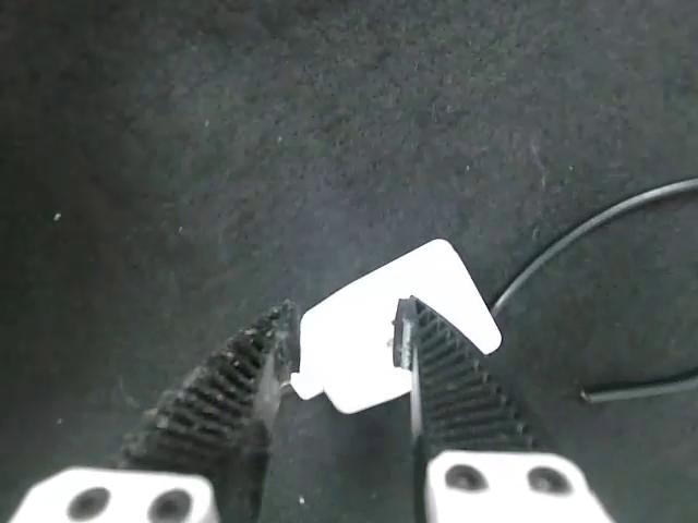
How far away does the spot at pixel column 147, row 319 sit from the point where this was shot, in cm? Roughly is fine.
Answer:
about 15 cm
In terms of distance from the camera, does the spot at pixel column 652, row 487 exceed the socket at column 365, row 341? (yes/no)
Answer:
yes
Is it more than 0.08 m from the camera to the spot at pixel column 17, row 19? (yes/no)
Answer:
yes
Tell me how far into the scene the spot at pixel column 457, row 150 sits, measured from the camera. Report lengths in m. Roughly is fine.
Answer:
about 0.14 m
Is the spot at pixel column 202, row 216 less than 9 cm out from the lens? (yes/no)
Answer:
no
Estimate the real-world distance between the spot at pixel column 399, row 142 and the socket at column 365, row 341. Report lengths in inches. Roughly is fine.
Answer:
about 2 in
